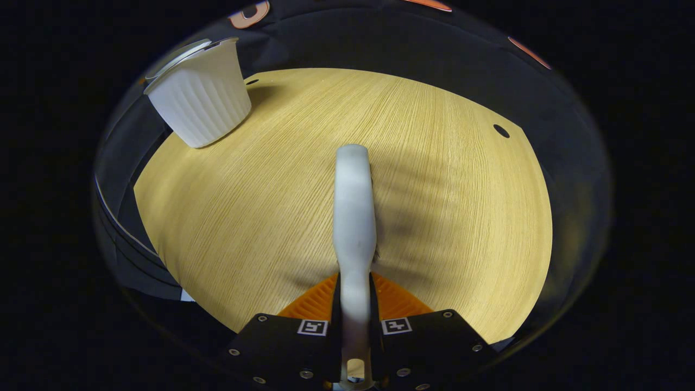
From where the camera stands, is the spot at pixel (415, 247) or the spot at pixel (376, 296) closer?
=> the spot at pixel (376, 296)
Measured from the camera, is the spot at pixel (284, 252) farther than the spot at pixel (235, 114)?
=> nope
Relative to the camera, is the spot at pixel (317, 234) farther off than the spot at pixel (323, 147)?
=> nope
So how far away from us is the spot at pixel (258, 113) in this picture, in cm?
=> 27.1 centimetres
